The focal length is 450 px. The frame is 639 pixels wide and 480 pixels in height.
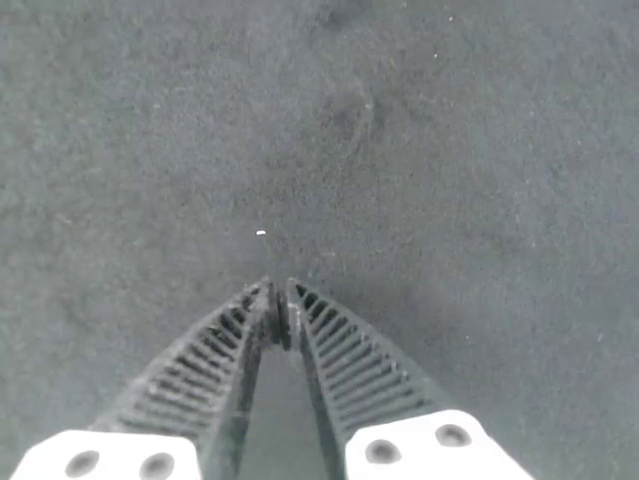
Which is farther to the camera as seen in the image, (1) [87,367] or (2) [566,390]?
(2) [566,390]

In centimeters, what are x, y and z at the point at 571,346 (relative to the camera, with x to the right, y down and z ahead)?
(9.1, 3.9, 16.0)

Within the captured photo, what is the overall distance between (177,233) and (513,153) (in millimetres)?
117

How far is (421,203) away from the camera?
0.153 metres

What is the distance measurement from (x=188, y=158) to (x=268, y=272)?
0.142 feet

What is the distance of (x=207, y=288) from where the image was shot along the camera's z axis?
141 millimetres

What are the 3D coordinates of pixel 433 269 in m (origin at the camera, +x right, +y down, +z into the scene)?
(0.040, 0.012, 0.153)

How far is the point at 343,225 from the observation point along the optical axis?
14.9cm

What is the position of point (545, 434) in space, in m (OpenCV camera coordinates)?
(0.080, 0.069, 0.157)

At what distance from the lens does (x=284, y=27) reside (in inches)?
5.83

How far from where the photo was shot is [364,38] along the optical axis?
0.152 meters

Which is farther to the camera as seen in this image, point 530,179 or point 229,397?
point 530,179

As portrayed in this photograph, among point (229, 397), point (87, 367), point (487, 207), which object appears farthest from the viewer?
point (487, 207)

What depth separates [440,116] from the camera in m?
0.156

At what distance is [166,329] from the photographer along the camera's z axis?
0.138 m

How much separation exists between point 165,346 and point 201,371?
5.2 cm

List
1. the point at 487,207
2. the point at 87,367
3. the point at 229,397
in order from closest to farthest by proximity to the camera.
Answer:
the point at 229,397, the point at 87,367, the point at 487,207

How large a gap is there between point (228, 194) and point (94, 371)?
0.215ft

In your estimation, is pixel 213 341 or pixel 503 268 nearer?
pixel 213 341

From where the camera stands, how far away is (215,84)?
144mm

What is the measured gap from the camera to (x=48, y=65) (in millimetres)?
136

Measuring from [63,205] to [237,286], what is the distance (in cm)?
5.6

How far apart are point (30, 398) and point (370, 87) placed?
0.141 metres
